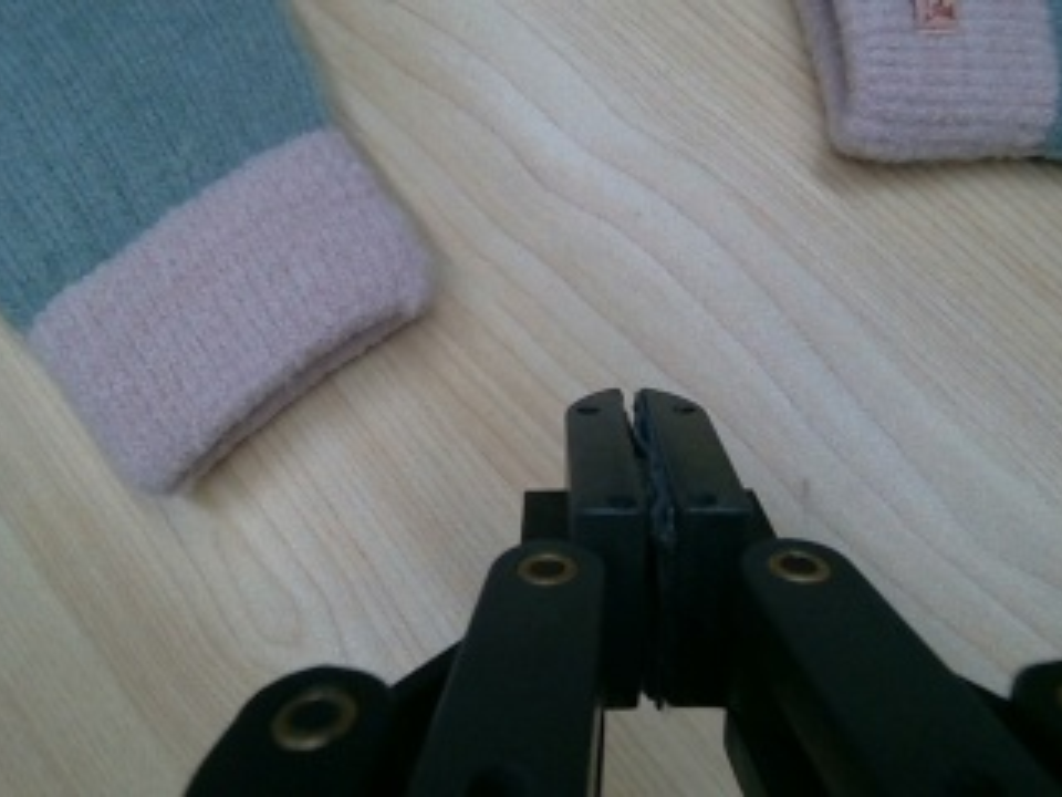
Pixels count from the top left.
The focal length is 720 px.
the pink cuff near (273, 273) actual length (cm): 8
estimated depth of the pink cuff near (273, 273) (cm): 16
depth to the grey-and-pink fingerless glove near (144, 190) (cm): 17
